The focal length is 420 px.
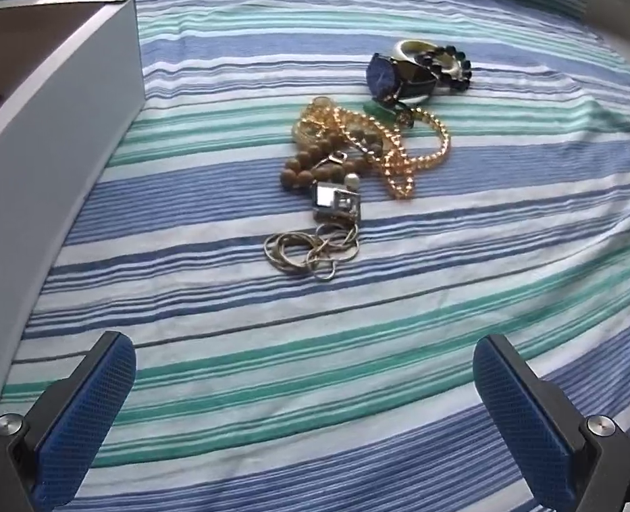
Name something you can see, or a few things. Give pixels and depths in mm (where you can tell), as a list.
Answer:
- small square pendant (336, 199): 270 mm
- bed (373, 448): 194 mm
- gold bead chain (400, 161)
- dark-faced watch (390, 78): 342 mm

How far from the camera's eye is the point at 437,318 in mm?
242

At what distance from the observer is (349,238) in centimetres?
26.5

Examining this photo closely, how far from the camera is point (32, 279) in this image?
0.200 m

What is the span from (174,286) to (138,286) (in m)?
0.022

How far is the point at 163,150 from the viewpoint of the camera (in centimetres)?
29.0

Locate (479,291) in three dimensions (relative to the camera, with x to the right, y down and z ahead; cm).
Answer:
(10.8, 2.5, 25.8)

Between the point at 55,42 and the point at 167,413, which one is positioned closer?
the point at 167,413

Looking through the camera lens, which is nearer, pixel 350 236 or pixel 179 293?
pixel 179 293

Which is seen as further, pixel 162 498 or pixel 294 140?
pixel 294 140

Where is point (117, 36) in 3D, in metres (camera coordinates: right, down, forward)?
(-0.137, -0.149, 0.235)

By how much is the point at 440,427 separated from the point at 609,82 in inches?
25.33

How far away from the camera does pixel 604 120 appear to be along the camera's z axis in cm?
42.1

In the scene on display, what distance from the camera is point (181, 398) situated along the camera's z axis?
0.639 ft

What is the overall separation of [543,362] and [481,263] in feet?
0.267

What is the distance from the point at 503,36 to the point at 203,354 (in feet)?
1.977

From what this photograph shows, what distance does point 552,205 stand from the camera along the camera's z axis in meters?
0.318

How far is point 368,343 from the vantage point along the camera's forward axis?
0.228 m
